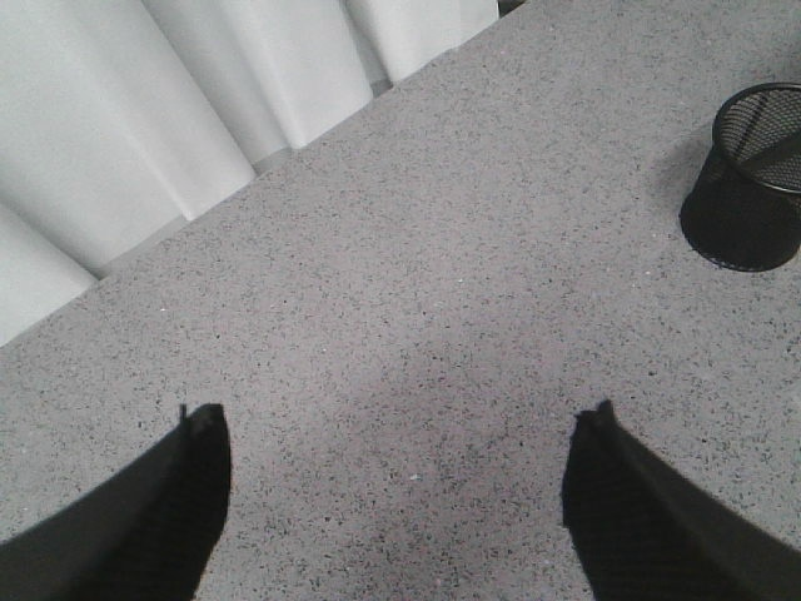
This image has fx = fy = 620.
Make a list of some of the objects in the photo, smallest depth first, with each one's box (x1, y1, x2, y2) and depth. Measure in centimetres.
white curtain: [0, 0, 498, 344], 40.8 cm
black mesh pen holder: [680, 84, 801, 272], 41.4 cm

